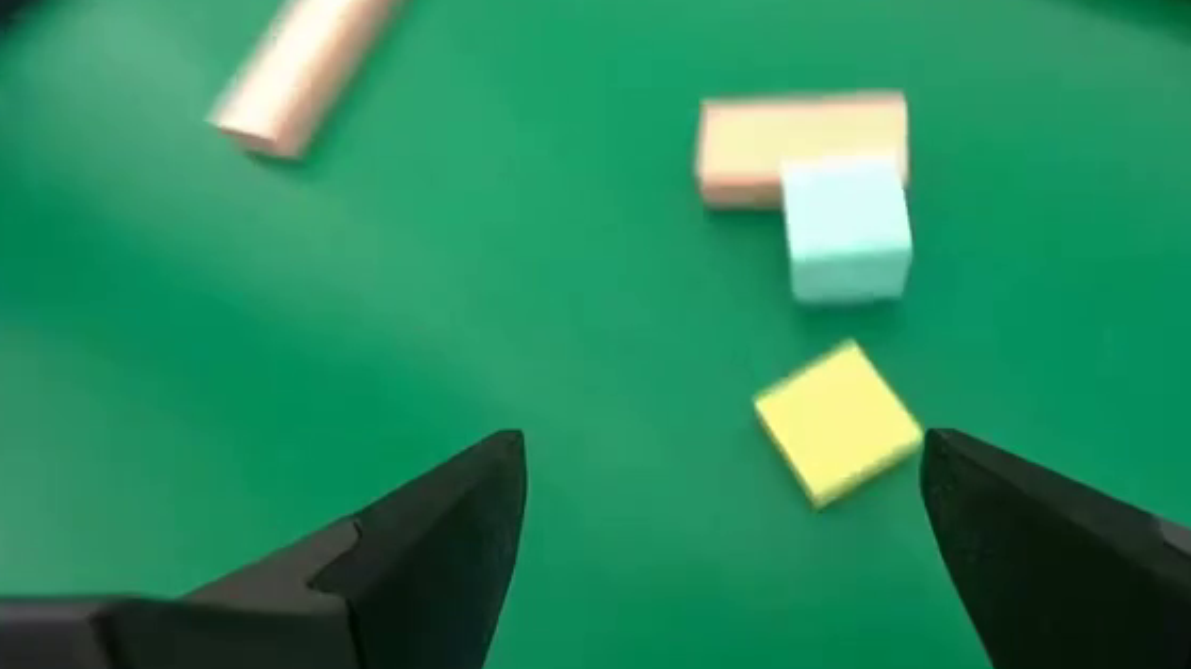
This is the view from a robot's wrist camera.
Report the depth value at the yellow block seen at (x=838, y=420). 6.5 inches
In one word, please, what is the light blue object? Block
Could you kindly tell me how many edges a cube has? Twelve edges
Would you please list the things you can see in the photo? There are two peach-coloured blocks, a light blue block, a yellow block, a green surface and two dark gripper fingers.
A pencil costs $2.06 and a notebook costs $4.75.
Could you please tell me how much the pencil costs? $2.06
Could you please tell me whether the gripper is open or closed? It is open.
